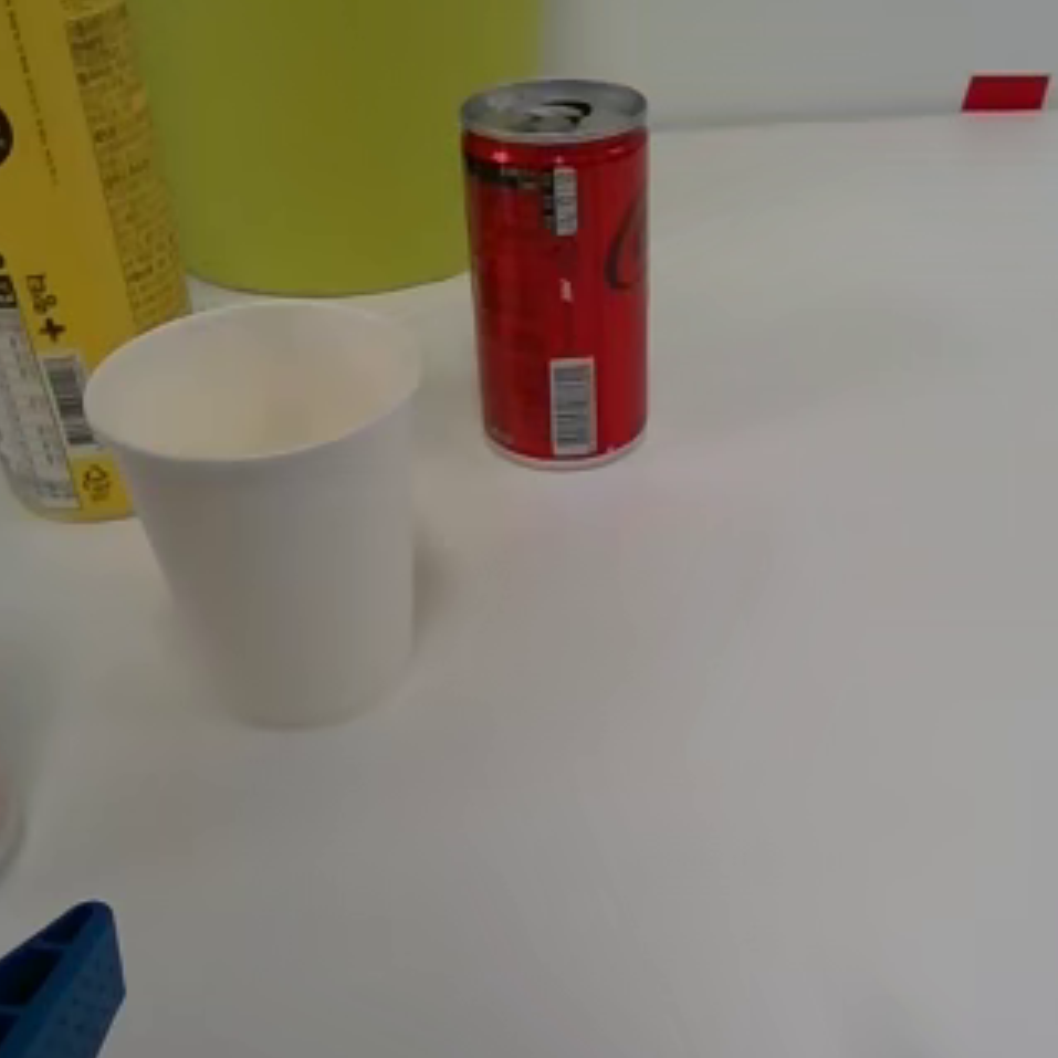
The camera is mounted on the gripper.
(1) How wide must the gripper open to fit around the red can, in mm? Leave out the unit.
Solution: 50
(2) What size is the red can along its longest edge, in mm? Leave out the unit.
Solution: 111
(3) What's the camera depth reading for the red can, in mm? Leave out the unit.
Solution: 357
